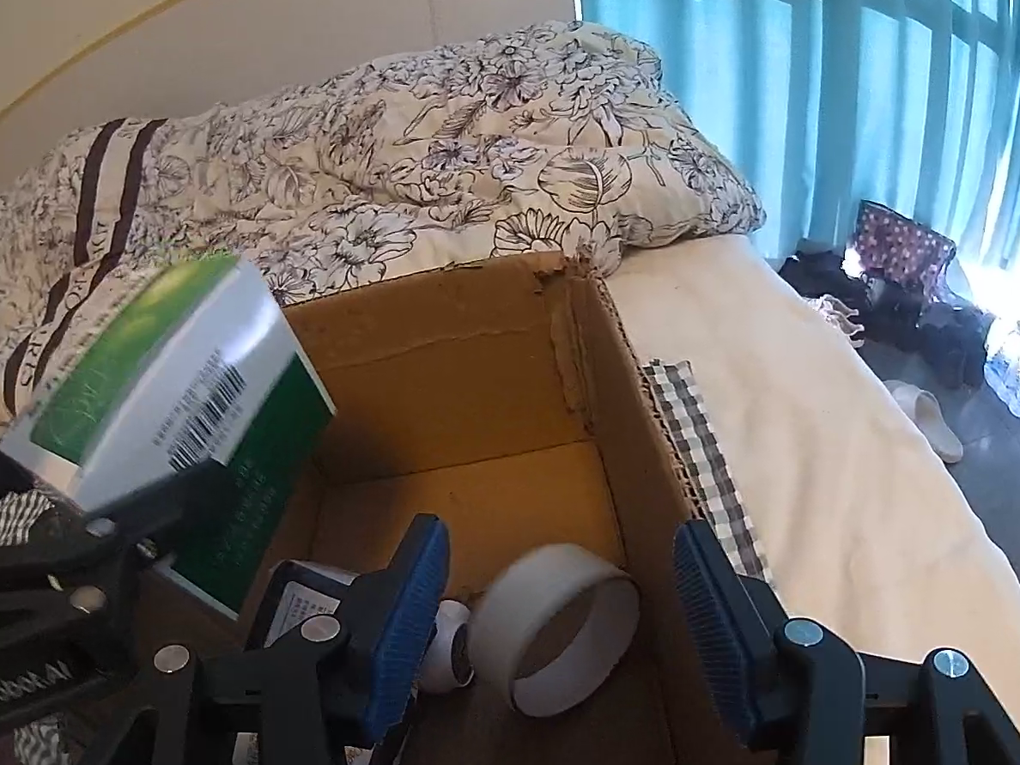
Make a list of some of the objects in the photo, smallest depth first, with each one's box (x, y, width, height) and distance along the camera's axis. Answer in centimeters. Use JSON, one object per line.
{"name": "white slipper", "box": [883, 380, 80, 84], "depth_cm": 114.0}
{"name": "patterned bag", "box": [850, 201, 106, 100], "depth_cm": 148.5}

